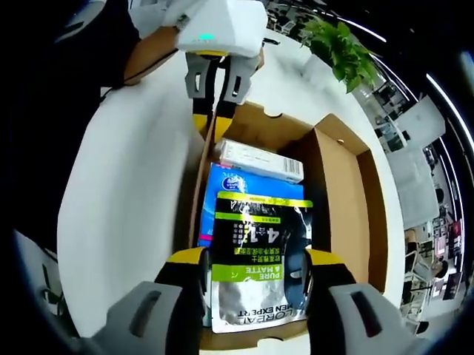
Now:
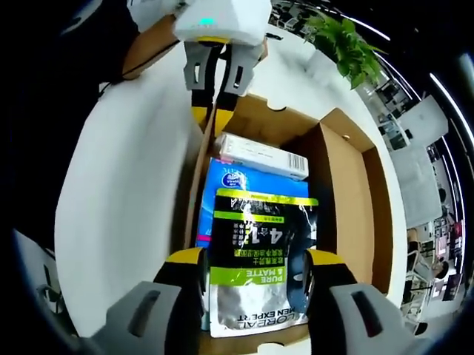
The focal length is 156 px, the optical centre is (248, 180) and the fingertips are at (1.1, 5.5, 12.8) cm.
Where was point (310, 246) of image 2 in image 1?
[306, 245]
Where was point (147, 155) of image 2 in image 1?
[149, 160]
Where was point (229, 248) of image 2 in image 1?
[229, 246]
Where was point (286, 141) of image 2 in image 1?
[283, 146]
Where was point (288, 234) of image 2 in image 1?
[284, 234]
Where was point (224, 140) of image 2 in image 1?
[224, 146]
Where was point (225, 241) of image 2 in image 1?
[226, 240]
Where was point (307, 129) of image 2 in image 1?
[302, 134]
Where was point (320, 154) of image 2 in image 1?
[315, 159]
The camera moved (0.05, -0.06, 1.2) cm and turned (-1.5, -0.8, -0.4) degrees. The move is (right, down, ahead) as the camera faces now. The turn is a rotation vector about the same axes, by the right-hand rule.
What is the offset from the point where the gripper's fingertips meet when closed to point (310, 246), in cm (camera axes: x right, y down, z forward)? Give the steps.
Match in image 1: (306, 245)
Lens distortion: too large to triangulate
Estimated depth ≈ 15.9 cm
Right of the camera ≈ 7.2 cm
Down from the camera ≈ 7.7 cm
Offset = (right, down, depth) − fingertips = (7.2, 7.7, 15.9) − (1.1, 5.5, 12.8) = (6.1, 2.2, 3.1) cm
Would the fingertips close on that exact spot? no
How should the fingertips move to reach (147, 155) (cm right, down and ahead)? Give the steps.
Match in image 1: (149, 160)
Lens distortion: too large to triangulate
Estimated depth ≈ 19.5 cm
Right of the camera ≈ -14.9 cm
Down from the camera ≈ -3.7 cm
Offset = (right, down, depth) − fingertips = (-14.9, -3.7, 19.5) − (1.1, 5.5, 12.8) = (-16.0, -9.2, 6.7) cm
Would the fingertips close on that exact spot? no
